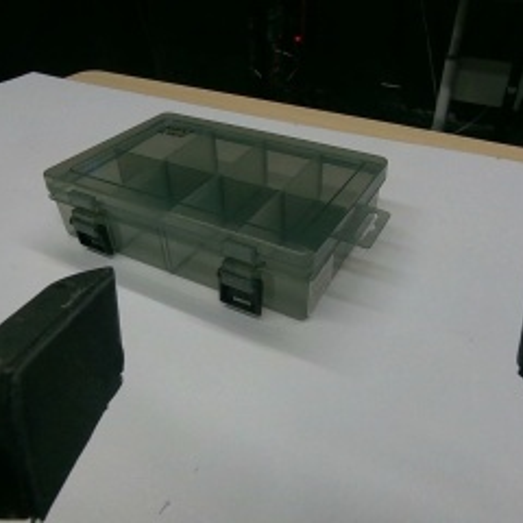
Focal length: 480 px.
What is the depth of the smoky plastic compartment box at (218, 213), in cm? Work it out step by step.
Physical span: about 21.3 cm
Endpoints: (46, 178), (368, 245)
Span in the image = sqrt((368 - 46)^2 + (245 - 178)^2) = 329 px
Distance = focal length * physical span / span in the image = 480 * 21.3 / 329 = 31.1 cm
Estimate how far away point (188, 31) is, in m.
1.815
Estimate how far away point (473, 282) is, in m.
0.299
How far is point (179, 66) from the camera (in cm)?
186.9
